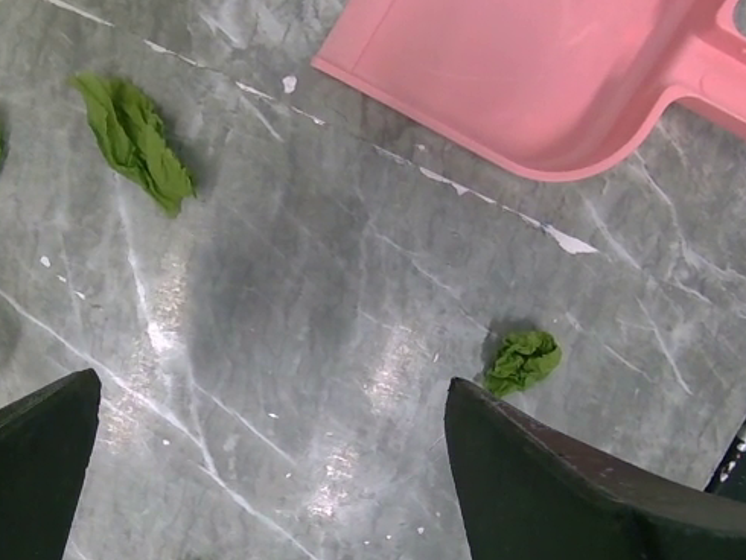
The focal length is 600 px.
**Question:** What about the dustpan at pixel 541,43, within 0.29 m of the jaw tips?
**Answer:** yes

